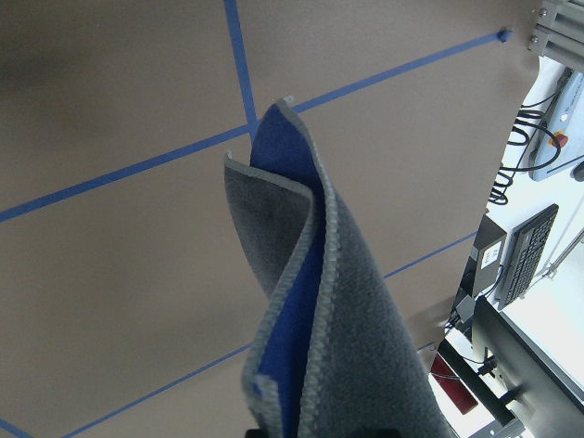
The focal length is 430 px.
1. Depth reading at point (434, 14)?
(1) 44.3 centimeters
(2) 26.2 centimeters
(1)
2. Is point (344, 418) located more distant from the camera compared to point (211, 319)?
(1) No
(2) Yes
(1)
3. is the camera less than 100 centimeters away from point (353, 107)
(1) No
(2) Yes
(2)
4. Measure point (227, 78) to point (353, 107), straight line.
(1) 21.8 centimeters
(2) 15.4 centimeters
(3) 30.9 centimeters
(2)
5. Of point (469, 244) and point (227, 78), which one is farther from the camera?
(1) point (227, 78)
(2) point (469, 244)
(2)
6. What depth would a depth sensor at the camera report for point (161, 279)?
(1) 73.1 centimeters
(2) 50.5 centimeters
(2)
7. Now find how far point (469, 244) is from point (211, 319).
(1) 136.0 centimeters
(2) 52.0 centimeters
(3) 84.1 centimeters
(2)
